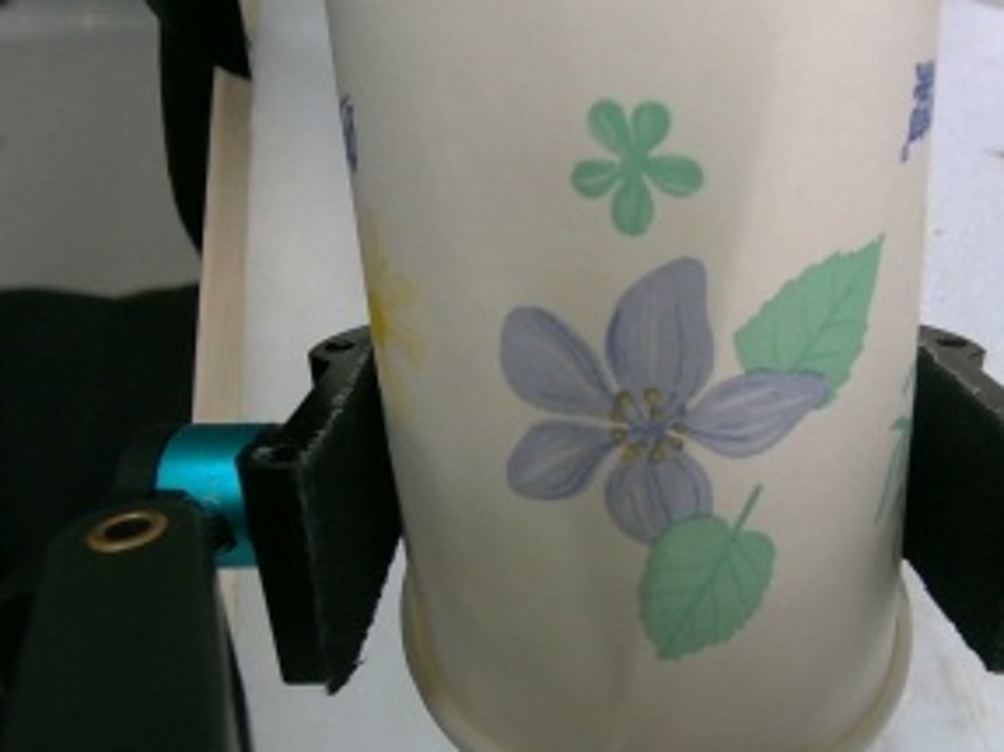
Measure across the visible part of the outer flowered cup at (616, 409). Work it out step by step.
Actual size ≈ 5.8 cm
Opposite edges: (386, 409), (907, 409)
Size in the image = 907 − 386 = 521 px
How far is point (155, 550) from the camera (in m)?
0.07
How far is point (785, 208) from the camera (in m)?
0.07
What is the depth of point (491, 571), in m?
0.08
